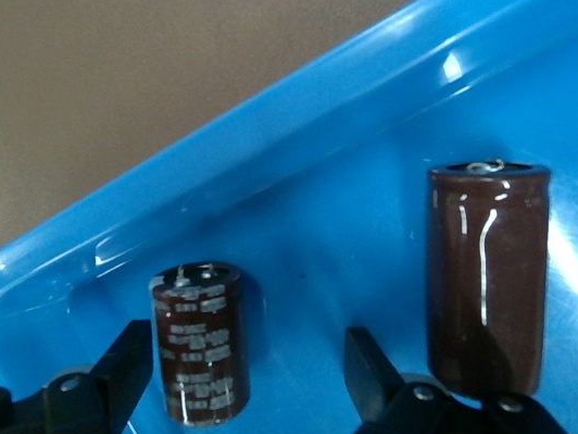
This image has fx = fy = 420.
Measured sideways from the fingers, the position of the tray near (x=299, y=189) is 0.018 m right.
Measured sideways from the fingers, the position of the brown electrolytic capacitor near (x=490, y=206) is 0.062 m right.
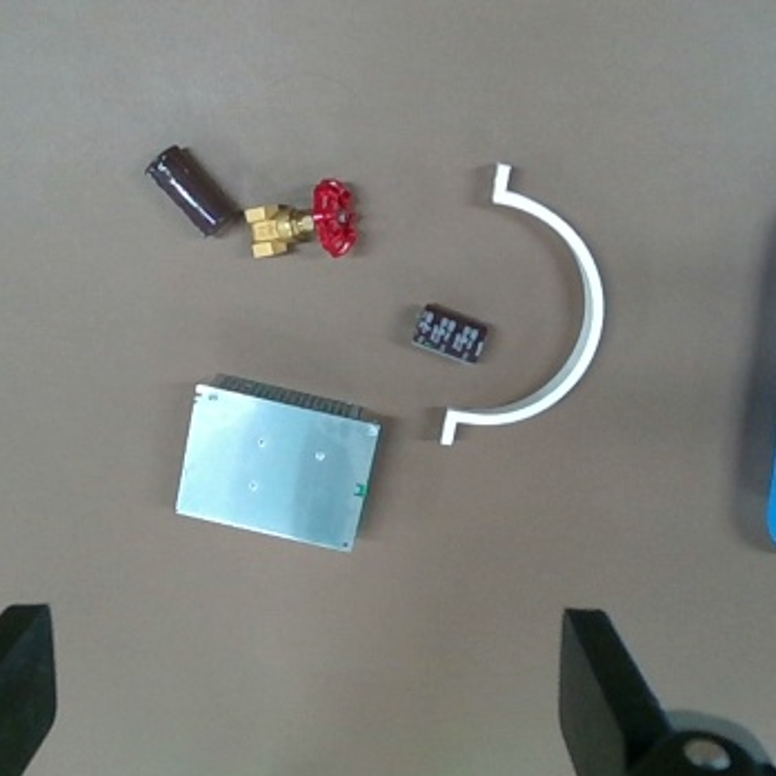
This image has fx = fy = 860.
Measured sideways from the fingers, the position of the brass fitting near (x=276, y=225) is 0.047 m left.
